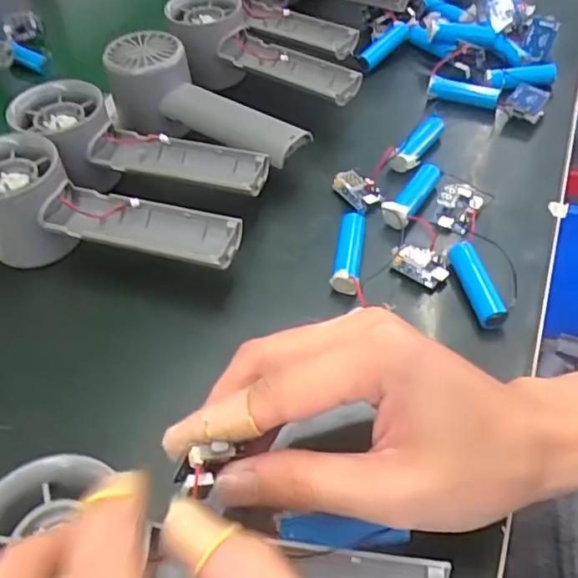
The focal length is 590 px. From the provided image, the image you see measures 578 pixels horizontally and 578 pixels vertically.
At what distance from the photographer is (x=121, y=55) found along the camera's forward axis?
394 mm

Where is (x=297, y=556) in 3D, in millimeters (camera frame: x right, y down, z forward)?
(3, 94, 207)

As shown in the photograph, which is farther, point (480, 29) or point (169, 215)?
point (480, 29)

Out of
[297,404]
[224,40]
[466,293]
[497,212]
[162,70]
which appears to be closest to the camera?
[297,404]

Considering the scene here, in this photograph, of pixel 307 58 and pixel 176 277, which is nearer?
pixel 176 277

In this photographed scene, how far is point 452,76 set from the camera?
426 mm

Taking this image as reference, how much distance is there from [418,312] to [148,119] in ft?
0.76

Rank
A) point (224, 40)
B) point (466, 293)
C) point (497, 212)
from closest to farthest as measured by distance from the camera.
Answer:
point (466, 293)
point (497, 212)
point (224, 40)

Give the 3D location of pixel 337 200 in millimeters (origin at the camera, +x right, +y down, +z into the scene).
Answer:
(31, -56, 373)

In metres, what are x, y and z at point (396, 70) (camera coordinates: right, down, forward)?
(0.084, -0.172, 0.461)

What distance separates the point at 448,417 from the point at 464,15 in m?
0.39

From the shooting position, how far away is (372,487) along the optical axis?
19.3cm

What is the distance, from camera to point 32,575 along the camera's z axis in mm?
139

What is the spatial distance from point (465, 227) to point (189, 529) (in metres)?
0.25

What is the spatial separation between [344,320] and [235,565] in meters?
0.10

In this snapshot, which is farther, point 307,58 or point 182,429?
point 307,58

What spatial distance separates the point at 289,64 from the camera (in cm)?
42.0

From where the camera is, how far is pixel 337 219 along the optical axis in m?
0.36

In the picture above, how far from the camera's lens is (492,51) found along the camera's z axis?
0.44 m

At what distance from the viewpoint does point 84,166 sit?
1.198 ft

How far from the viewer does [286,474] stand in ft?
0.65

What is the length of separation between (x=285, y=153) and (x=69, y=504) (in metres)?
0.23

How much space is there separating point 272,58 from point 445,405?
1.038ft
